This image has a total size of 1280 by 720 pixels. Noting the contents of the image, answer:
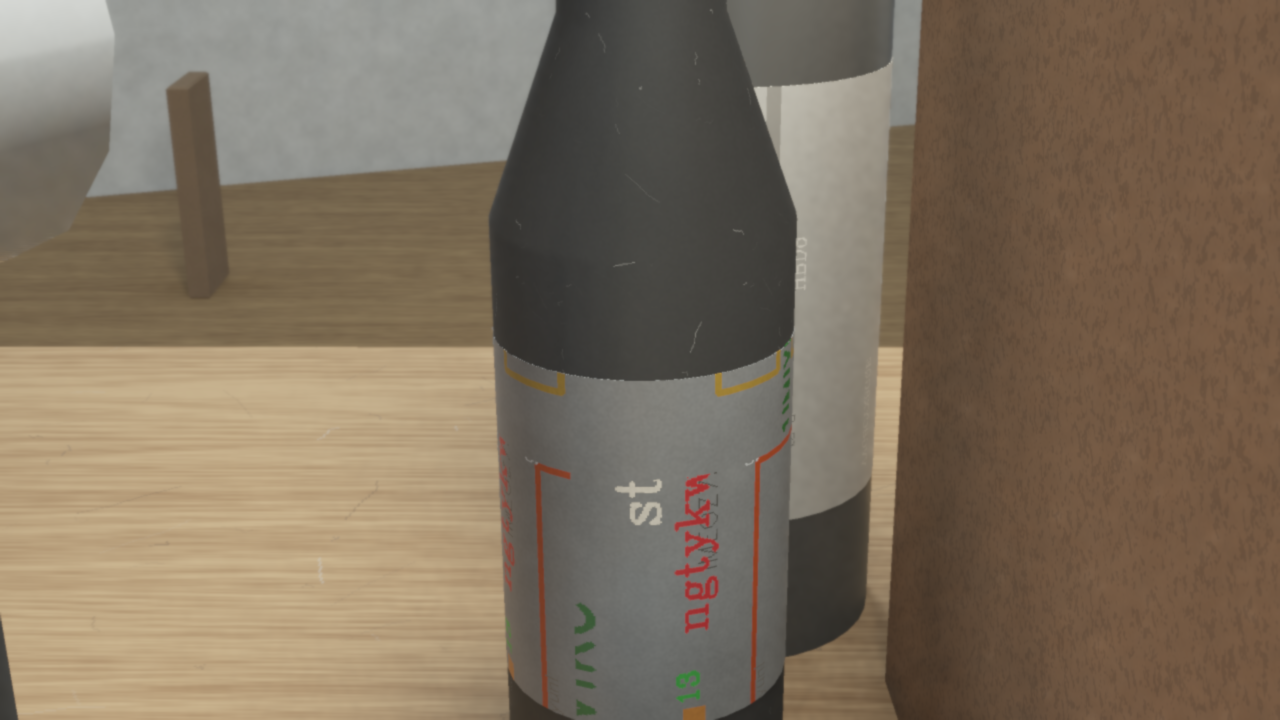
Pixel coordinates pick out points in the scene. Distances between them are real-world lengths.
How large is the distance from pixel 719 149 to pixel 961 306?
6.3 centimetres

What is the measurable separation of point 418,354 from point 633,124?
13.91 inches

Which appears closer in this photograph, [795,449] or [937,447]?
[937,447]

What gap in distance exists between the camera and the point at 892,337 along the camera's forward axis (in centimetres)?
285.6

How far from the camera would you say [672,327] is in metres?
0.299

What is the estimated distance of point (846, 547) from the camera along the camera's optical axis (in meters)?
0.430

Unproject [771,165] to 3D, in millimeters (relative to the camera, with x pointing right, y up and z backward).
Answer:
(25, 36, -309)

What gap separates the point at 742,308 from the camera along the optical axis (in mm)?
304

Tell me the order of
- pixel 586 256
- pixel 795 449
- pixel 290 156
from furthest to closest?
1. pixel 290 156
2. pixel 795 449
3. pixel 586 256

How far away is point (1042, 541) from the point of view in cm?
27.3

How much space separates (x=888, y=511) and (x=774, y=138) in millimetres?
168

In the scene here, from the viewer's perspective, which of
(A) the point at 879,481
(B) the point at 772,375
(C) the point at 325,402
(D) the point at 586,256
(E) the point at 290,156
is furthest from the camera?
(E) the point at 290,156

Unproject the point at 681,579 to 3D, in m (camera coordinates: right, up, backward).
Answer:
(0.008, -0.042, -0.318)

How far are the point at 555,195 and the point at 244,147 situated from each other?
3.643m

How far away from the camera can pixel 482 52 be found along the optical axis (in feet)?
12.786

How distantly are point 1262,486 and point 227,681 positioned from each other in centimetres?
30.1

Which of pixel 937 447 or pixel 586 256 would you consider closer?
pixel 586 256

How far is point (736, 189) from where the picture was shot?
299 millimetres

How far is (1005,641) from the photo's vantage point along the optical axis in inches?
11.74

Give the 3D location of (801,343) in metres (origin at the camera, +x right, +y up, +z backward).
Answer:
(0.039, 0.004, -0.398)

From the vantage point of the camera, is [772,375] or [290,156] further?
[290,156]

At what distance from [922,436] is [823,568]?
0.071m

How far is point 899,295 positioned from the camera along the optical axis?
3060 millimetres
